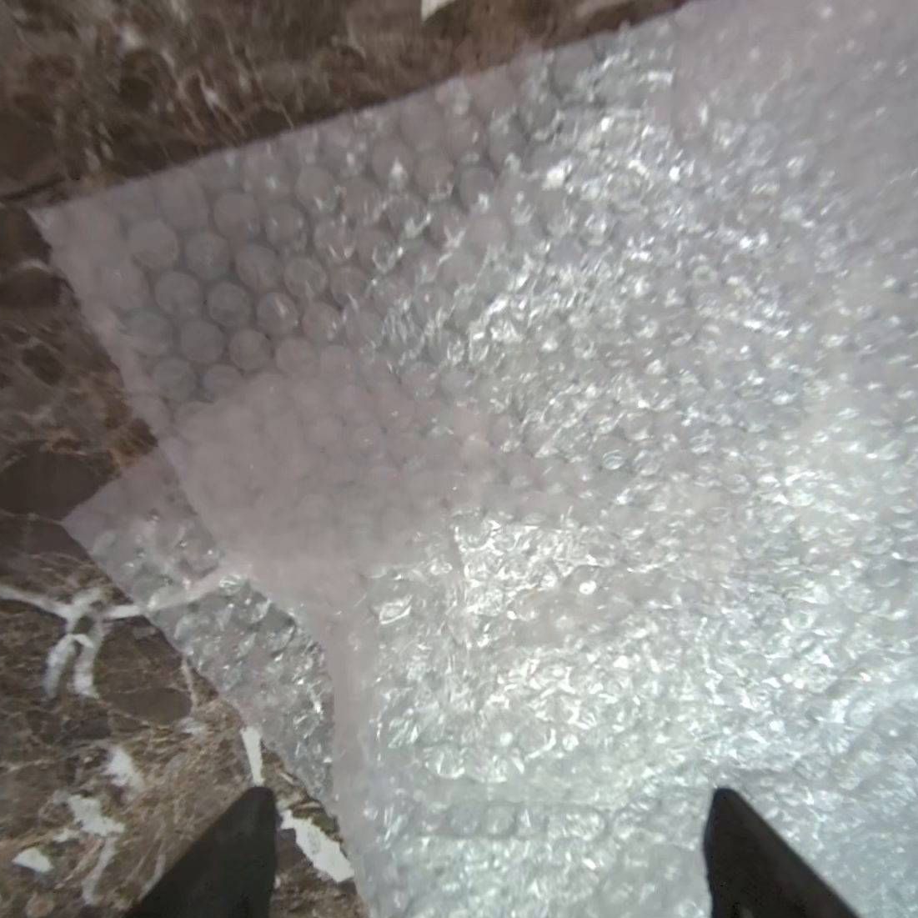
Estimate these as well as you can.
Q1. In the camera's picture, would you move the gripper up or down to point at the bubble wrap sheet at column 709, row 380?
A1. up

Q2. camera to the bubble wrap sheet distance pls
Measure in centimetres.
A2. roughly 16.9 centimetres

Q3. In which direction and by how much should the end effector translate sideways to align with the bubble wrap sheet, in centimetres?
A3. right by 6.7 centimetres

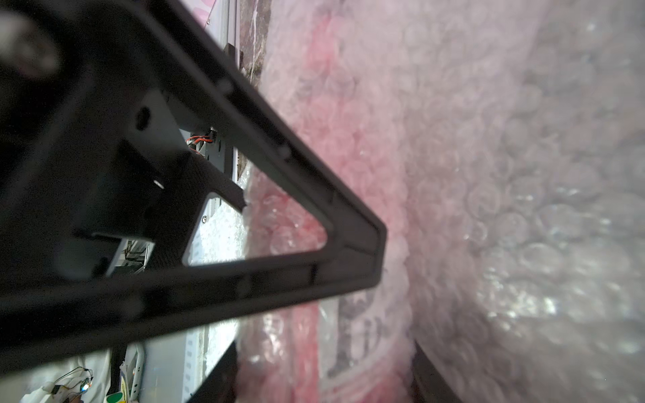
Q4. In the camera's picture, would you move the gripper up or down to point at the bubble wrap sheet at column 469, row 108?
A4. up

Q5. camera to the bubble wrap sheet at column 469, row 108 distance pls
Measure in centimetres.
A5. roughly 9.0 centimetres

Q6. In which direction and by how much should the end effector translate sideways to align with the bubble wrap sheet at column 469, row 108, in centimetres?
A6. right by 5.8 centimetres

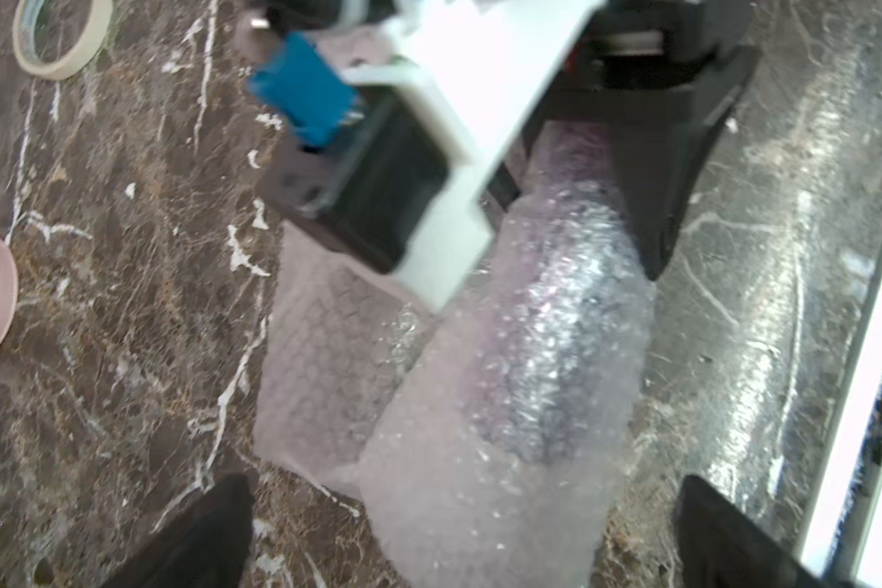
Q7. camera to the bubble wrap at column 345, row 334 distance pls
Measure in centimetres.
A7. roughly 24.6 centimetres

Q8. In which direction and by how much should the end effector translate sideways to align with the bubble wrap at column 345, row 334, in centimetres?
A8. left by 6.4 centimetres

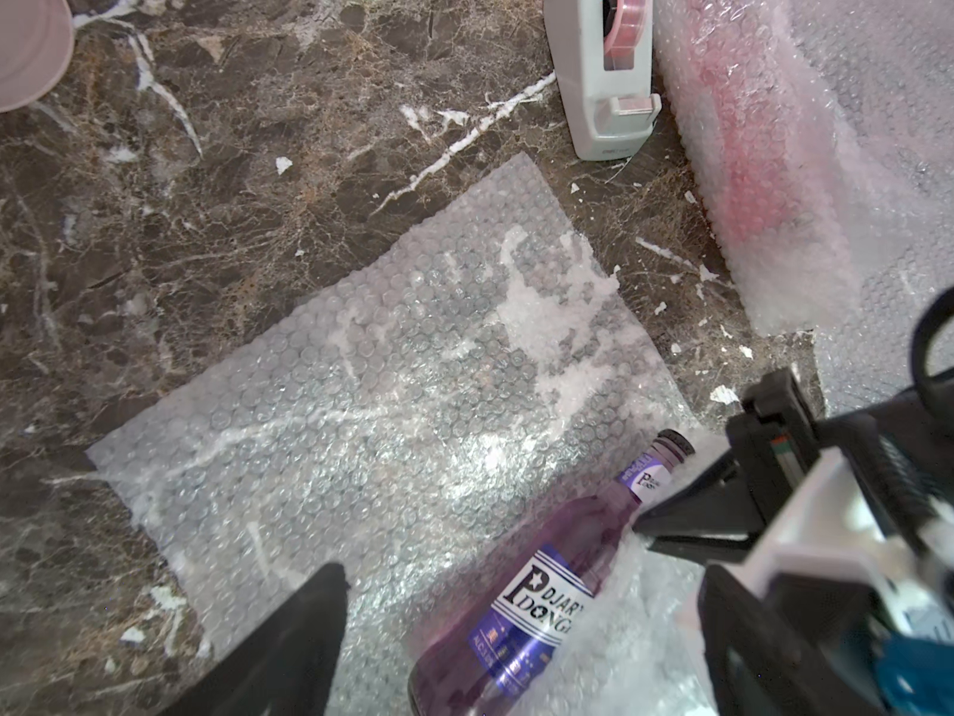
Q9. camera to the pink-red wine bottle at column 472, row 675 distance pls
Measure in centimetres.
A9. roughly 21.2 centimetres

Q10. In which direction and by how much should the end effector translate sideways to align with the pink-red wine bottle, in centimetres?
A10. left by 2.6 centimetres

